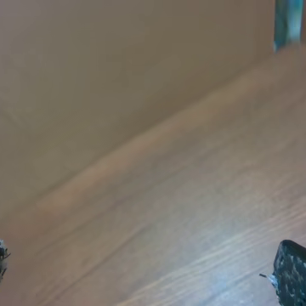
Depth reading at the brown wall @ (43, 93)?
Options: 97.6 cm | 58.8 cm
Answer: 58.8 cm
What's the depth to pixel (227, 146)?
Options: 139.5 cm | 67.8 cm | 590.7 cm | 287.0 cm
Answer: 67.8 cm
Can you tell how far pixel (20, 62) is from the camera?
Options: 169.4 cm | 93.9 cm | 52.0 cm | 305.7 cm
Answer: 52.0 cm
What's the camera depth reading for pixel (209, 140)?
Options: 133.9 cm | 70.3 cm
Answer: 70.3 cm
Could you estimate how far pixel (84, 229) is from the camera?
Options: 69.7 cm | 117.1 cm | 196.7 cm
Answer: 69.7 cm
